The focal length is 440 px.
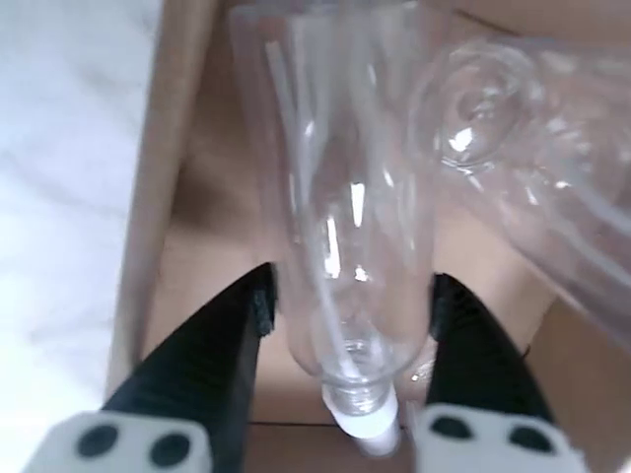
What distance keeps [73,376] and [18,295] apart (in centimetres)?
3.3

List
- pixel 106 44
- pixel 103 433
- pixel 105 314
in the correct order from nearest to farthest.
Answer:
pixel 103 433 < pixel 106 44 < pixel 105 314

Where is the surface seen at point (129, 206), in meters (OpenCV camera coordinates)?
(-0.053, -0.008, 0.122)

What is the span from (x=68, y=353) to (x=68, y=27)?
0.095 meters

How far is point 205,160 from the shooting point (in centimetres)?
13.3

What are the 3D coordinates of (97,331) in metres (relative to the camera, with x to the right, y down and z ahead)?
(-0.070, 0.029, 0.137)

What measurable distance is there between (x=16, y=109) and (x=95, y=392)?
3.58 inches

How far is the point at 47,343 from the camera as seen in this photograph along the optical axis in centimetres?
13.5

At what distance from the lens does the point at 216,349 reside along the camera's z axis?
0.101m

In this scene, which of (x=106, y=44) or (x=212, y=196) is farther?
(x=212, y=196)

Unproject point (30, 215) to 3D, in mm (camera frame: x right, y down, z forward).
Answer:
(-77, -6, 117)

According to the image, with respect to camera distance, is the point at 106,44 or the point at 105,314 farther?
the point at 105,314

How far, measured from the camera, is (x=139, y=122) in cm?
11.2

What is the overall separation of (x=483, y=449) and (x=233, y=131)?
10.2cm

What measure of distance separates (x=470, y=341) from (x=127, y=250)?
0.096 metres

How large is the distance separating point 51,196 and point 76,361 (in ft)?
0.181

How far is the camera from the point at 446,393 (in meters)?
0.087

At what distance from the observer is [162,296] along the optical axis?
0.150 meters

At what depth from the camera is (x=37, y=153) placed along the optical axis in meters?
0.111

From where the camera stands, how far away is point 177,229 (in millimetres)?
141

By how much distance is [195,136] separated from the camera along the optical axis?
0.129m

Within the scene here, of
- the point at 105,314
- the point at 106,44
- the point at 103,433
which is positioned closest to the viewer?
the point at 103,433

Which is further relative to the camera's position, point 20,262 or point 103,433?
point 20,262
